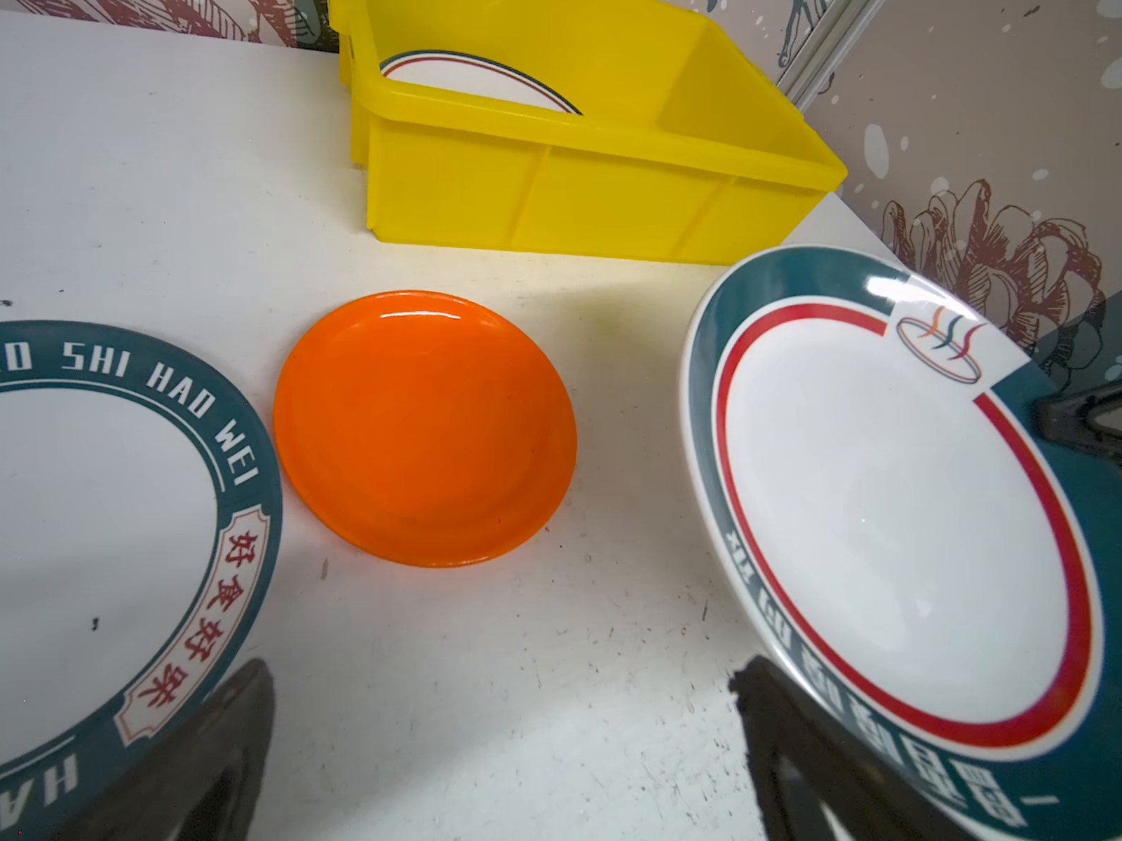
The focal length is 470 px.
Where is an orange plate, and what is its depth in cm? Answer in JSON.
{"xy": [425, 427], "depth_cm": 24.7}
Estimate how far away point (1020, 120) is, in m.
0.490
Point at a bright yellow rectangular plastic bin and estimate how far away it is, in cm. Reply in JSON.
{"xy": [686, 167], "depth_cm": 32.0}
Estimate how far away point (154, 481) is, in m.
0.198
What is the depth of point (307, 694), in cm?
17.7
